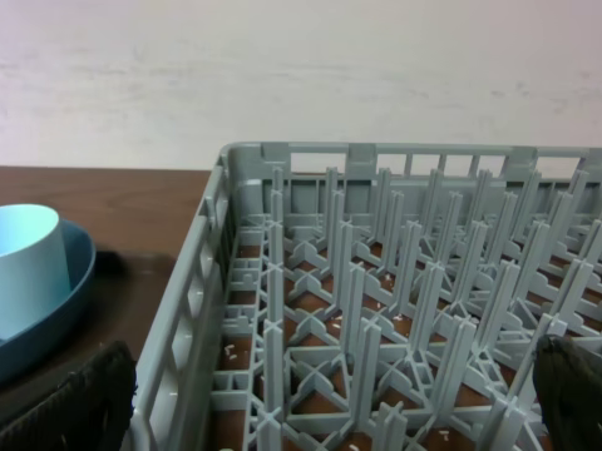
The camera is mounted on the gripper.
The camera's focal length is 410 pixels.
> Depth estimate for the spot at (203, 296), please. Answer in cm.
Estimated at 27.5 centimeters.
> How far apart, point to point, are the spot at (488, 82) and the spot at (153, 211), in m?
Looks like 0.474 meters.
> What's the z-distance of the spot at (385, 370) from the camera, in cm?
About 27.9 centimeters.
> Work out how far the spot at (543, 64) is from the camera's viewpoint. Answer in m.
Maybe 0.527 meters.
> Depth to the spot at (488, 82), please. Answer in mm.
Looks like 542 millimeters.
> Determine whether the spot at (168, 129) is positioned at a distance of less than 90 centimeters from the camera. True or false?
True
